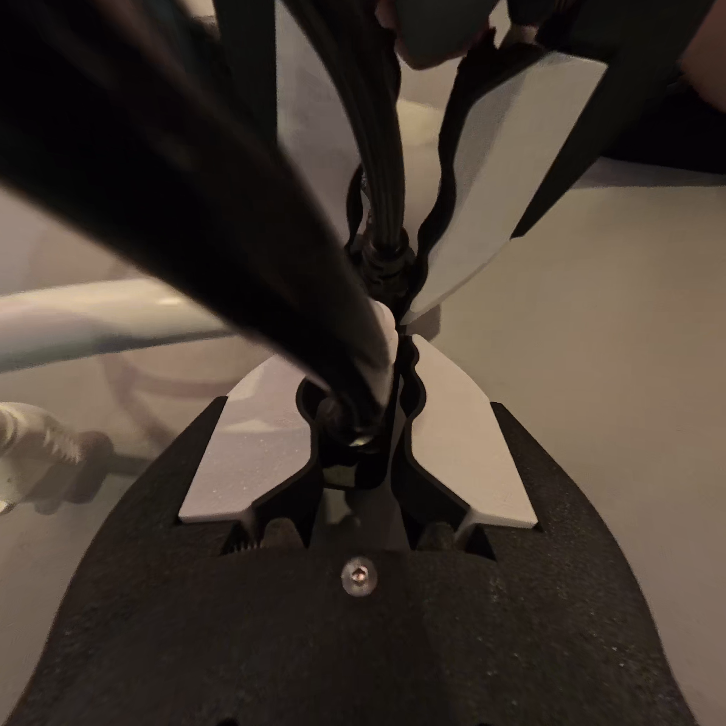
Input: Camera distance of the surface at [387, 216] (inches)?
Output: 3.3 in
Input: Camera distance of the surface at [145, 16] (inches)?
Output: 0.9 in
Input: Camera distance of the surface at [424, 132] (inches)?
Output: 7.9 in
Input: Camera distance of the surface at [35, 571] (inches)?
Output: 5.1 in
Input: Camera distance of the surface at [718, 527] (inches)?
Output: 5.9 in
Input: Camera distance of the surface at [597, 316] (inches)?
Output: 6.9 in
